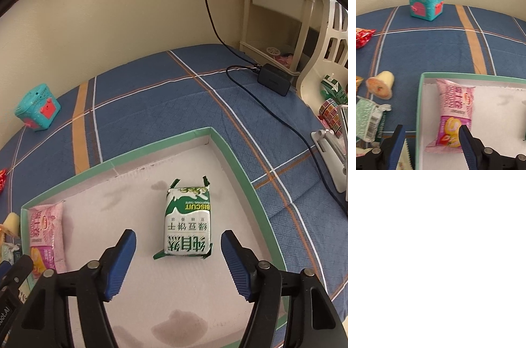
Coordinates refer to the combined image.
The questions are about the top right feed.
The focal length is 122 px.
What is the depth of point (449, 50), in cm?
22.9
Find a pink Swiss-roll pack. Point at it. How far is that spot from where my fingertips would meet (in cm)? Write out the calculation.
Where the fingertips would meet: pixel (431, 128), depth: about 13.1 cm
Pink Swiss-roll pack: pixel (454, 111), depth: about 14.9 cm
Forward = object depth - fingertip depth = 14.9 - 13.1 = 1.8 cm
Right of the fingertips: about 2.9 cm
Down from the fingertips: about -1.7 cm
Straight-line distance = sqrt(forward^2 + right^2 + down^2) = sqrt(1.8^2 + 2.9^2 + (-1.7)^2) = 3.8 cm
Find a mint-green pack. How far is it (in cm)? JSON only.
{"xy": [366, 118], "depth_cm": 15.6}
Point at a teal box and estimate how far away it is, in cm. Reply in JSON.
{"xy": [426, 4], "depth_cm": 22.5}
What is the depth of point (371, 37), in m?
0.24
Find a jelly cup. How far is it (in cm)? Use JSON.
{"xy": [381, 85], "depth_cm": 16.9}
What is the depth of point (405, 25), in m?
0.26
